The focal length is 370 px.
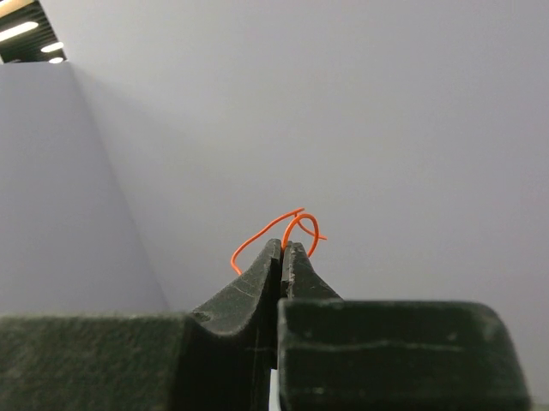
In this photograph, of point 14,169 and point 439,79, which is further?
point 14,169

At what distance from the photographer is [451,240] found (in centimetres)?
67.7

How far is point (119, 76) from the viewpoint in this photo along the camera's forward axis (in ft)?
2.945

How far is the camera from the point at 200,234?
96.1 centimetres

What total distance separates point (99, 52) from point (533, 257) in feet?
3.332

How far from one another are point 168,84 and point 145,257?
1.610 feet

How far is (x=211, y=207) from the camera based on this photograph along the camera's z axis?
91.3cm

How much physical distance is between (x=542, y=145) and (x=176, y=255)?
0.867 metres

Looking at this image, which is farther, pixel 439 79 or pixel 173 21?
pixel 173 21

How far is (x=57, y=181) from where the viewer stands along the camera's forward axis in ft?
2.857

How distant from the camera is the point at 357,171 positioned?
71.3 cm

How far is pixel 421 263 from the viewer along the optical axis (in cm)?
71.8

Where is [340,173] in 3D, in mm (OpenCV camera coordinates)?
(131, -64, 730)

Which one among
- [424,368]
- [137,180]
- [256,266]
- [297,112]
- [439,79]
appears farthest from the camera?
[137,180]

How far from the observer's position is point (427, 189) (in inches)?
26.16

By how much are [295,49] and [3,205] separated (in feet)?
2.135

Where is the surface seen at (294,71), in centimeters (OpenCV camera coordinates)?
(3.9, -25.4, 70.2)
